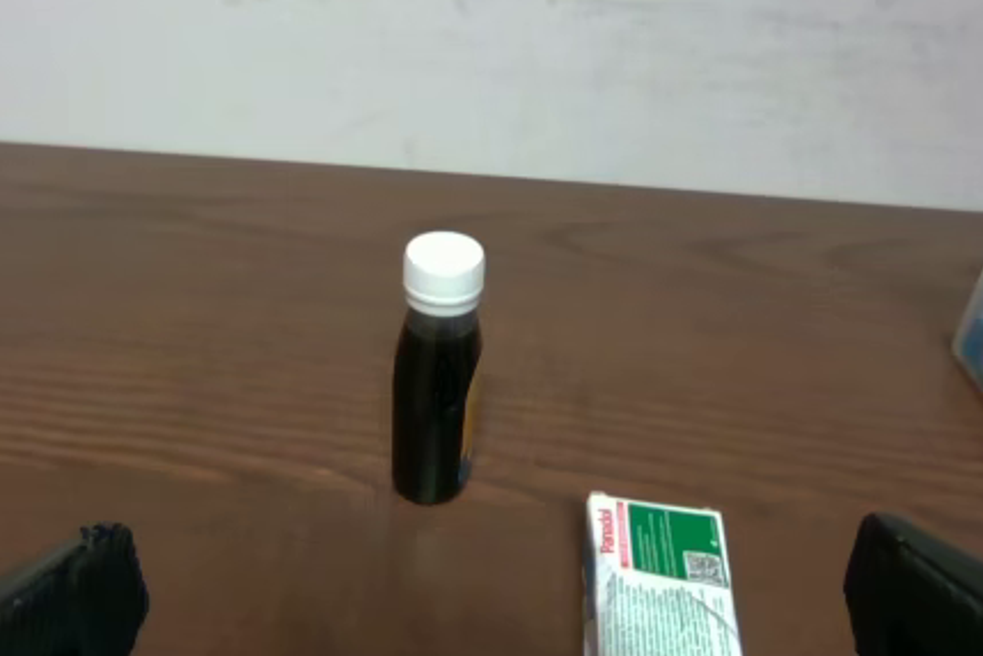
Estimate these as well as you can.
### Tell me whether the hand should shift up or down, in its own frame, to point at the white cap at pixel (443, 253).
Down

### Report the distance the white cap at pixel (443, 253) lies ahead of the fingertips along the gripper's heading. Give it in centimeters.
17.9 centimeters

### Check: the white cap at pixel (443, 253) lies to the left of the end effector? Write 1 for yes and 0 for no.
1

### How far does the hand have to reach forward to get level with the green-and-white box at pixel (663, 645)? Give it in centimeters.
9.0 centimeters

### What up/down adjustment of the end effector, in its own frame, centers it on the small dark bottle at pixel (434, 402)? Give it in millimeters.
Down by 93 millimeters

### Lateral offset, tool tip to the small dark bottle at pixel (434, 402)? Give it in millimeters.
Left by 17 millimeters

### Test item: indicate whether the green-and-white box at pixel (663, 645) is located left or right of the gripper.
Right

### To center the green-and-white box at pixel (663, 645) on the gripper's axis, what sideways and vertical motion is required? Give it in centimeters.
Right by 5.9 centimeters and down by 13.0 centimeters

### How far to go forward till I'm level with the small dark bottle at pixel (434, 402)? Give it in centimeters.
16.9 centimeters

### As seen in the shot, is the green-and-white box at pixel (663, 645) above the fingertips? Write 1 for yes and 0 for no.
0

